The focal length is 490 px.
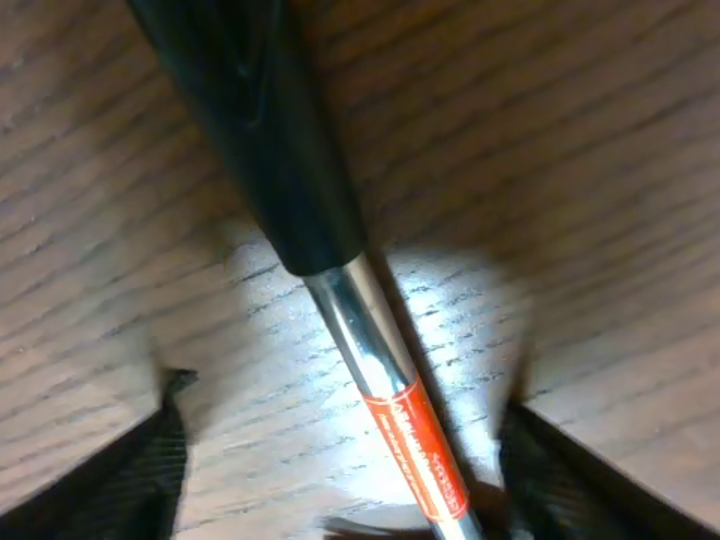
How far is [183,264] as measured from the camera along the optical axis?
76 millimetres

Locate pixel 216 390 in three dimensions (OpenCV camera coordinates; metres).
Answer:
(-0.027, 0.023, 0.091)

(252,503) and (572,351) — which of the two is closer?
(572,351)

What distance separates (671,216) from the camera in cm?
7.3

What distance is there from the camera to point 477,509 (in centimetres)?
11.2

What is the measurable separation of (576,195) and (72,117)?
0.232 feet

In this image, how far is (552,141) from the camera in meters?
0.067

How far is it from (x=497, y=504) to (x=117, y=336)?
0.089 m

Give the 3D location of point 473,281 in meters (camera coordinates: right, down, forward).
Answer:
(0.018, 0.002, 0.079)

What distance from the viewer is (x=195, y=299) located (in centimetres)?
7.9

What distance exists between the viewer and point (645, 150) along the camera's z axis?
0.222ft

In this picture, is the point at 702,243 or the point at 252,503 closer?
the point at 702,243

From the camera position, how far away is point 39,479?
105mm

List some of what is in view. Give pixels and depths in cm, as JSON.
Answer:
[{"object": "orange label", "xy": [416, 449], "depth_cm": 8.7}]

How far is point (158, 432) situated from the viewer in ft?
0.266

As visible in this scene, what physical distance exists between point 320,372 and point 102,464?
0.037 meters

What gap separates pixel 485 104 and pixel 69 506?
2.88 inches

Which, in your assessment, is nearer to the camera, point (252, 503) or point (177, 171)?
point (177, 171)
